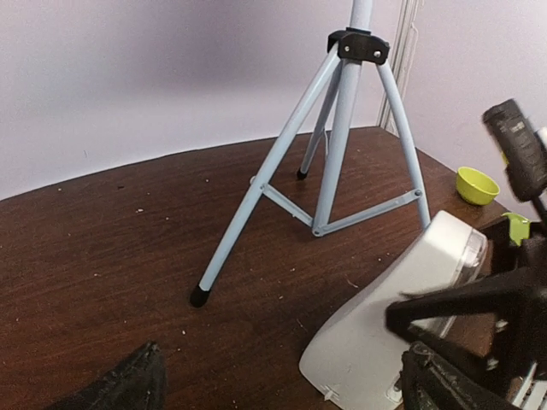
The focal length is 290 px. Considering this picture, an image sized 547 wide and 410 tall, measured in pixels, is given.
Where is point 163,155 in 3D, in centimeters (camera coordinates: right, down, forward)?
(-26.7, -13.4, 61.2)

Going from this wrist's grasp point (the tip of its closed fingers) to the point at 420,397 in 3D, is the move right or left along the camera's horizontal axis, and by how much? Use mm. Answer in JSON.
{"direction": "right", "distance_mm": 47}

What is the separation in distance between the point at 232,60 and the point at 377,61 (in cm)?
43.0

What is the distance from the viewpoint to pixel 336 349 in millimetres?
212

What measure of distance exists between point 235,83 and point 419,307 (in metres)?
0.61

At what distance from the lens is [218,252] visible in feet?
0.95

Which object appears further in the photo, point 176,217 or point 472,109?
point 472,109

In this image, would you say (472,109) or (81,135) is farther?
(472,109)

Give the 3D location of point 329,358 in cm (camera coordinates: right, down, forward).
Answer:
(4.1, 12.3, 22.1)

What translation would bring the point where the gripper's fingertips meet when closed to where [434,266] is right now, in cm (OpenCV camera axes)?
(8.3, -2.4, 4.8)

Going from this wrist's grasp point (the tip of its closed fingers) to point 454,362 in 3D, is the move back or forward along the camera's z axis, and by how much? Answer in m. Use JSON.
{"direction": "forward", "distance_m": 0.018}

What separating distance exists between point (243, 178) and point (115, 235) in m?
0.25

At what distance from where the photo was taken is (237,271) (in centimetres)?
36.1

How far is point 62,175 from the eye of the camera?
1.636 ft

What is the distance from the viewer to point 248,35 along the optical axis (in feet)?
1.81

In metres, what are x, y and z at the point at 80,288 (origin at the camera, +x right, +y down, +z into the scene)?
(-0.258, 0.096, 0.302)

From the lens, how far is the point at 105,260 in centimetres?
34.4

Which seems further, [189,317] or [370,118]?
[370,118]

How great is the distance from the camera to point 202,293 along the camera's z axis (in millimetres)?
301

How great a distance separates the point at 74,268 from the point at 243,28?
56.1cm

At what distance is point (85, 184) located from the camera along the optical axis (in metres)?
0.48

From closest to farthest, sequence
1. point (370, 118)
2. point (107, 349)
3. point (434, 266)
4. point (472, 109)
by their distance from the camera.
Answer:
point (434, 266) < point (107, 349) < point (472, 109) < point (370, 118)

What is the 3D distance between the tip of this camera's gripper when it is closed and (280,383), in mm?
195

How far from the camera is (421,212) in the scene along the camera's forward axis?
1.005 ft

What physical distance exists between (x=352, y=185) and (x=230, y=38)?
40.9 centimetres

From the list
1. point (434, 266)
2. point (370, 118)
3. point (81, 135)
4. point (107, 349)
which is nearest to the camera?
point (434, 266)

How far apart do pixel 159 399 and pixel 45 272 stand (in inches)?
14.17
